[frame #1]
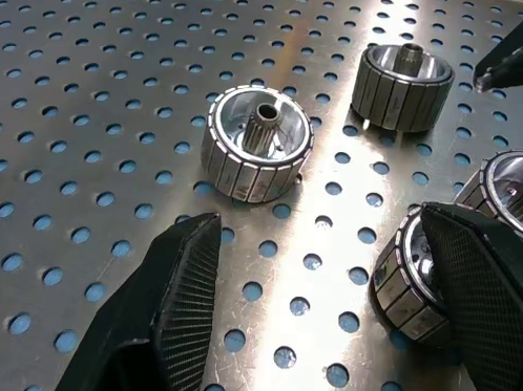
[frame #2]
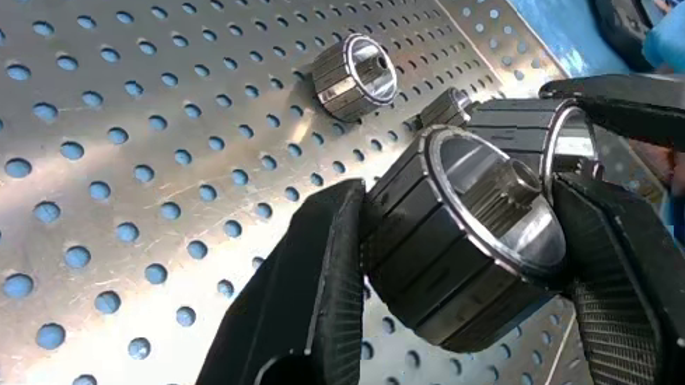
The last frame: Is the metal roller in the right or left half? right
